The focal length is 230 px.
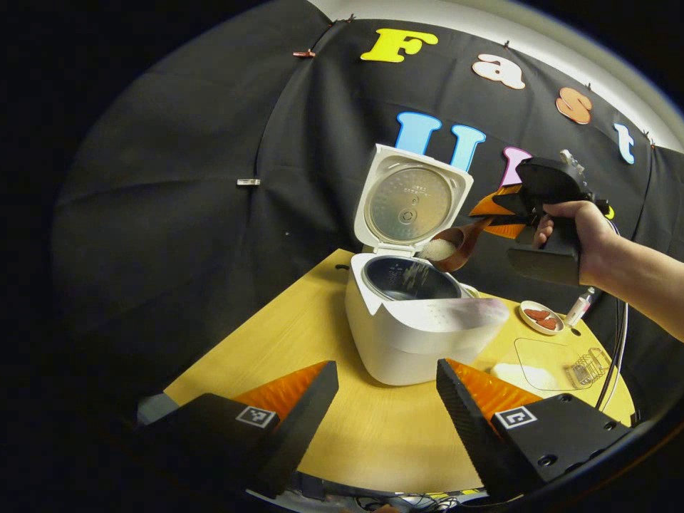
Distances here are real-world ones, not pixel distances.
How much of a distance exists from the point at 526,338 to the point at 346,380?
0.557 m

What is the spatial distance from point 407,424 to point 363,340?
18.0cm

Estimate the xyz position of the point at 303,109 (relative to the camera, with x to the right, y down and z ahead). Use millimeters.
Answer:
(-194, -670, 737)

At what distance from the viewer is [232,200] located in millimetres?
782

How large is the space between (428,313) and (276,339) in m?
0.298

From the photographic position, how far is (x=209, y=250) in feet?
2.495

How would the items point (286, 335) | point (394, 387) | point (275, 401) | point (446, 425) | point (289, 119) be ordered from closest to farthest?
point (275, 401), point (446, 425), point (394, 387), point (286, 335), point (289, 119)

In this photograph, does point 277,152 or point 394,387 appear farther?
point 277,152

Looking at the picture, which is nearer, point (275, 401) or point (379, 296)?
point (275, 401)

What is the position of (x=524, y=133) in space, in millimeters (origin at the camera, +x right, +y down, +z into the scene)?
(658, -556, 532)

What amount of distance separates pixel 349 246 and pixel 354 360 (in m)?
0.609

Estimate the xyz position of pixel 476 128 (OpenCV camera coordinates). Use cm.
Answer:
(46.2, -55.0, 60.5)

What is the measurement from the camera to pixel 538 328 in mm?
496

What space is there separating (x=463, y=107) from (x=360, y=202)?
2.185 feet

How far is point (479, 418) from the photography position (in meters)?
0.060

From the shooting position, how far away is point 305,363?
0.365 m

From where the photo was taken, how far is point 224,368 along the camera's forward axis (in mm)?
310

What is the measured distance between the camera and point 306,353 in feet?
1.272

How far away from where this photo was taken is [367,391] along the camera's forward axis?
31.8cm

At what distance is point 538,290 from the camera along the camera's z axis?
70.3 cm

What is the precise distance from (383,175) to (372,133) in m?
0.476

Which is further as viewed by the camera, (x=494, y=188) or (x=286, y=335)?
(x=494, y=188)

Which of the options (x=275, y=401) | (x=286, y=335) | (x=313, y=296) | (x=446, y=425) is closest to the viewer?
(x=275, y=401)
